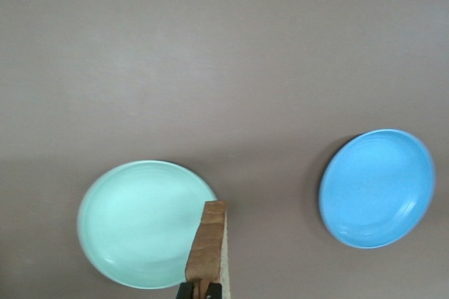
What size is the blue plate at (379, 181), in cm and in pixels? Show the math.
Actual size ≈ 20.2 cm
Opposite edges: (331, 233), (422, 143)
Size in the image = √((422 - 331)² + (233 - 143)²) = 128 px
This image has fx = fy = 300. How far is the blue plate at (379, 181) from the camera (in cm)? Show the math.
Depth = focal length · actual size / size in the image = 300 · 20.2 / 128 = 47.3 cm
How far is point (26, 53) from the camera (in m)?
0.377
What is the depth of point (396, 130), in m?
0.462
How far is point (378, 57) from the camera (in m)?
0.451
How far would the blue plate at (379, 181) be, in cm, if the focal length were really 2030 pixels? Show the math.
Depth = focal length · actual size / size in the image = 2030 · 20.2 / 128 = 320.4 cm
